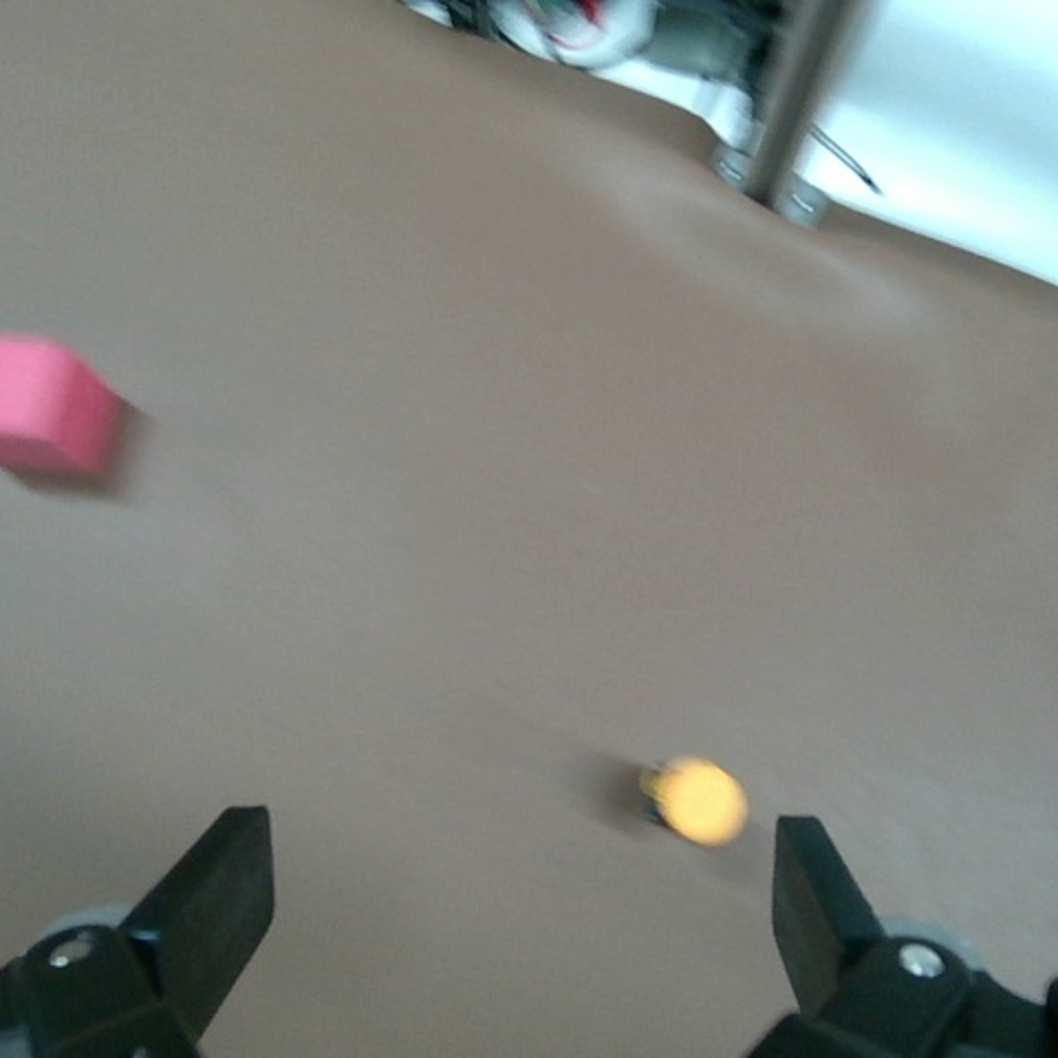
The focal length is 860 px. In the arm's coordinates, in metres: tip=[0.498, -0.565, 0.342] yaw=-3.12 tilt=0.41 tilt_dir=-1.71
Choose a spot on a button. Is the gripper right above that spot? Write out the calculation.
Button: pixel (695, 801)
Spot straight below the gripper: (524, 834)
Error right in the image: about 0.082 m
Error up in the image: about 0.015 m
Image right, in the arm's axes = (cos(yaw), sin(yaw)) = (cos(-3.12), sin(-3.12)) = (-1.000, -0.022)
Image up, in the arm's axes = (-sin(yaw), cos(yaw)) = (0.022, -1.000)
Move = error right * image right + error up * image up = 0.082 * (-1.000, -0.022) + 0.015 * (0.022, -1.000) = (-0.082, -0.017) m
New position = tip + move = (0.498, -0.565) + (-0.082, -0.017) = (0.416, -0.582) m
Distance to move = sqrt((-0.082)^2 + (-0.017)^2) = 0.084 m
Lined up (within 0.02 m)? 0.084 >= 0.02, so no
